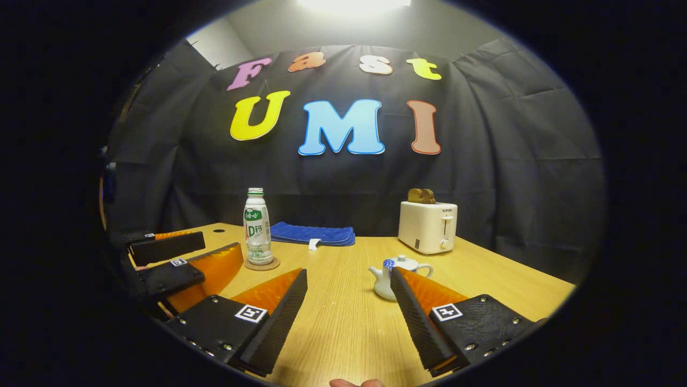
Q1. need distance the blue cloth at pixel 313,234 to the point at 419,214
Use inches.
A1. approx 14.7 in

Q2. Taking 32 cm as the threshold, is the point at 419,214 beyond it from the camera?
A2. Yes

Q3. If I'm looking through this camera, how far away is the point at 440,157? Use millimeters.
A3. Around 685 mm.

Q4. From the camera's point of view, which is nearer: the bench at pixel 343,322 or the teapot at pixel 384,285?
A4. The bench is nearer the lens.

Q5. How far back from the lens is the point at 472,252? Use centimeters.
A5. I'd estimate 39.6 cm.

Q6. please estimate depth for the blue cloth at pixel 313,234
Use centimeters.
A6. Somewhere near 60.5 cm.

